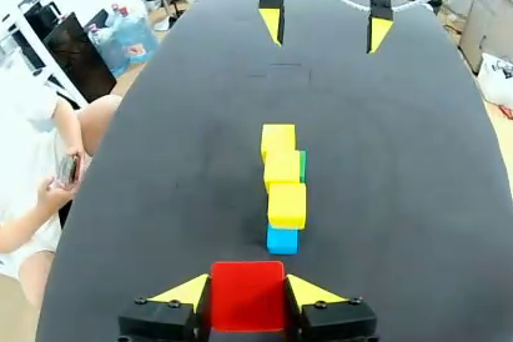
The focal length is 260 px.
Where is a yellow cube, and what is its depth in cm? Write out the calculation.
Position in the image: (286, 197)
Endpoints: (287, 184), (287, 229)
Size in the image = 229 − 184 = 45 px
Physical size ≈ 3.7 cm
Depth = focal length × physical size / size in the image = 260 × 3.7 / 45 = 21.4 cm
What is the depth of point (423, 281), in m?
0.229
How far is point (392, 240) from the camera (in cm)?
26.0
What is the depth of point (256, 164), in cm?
33.7
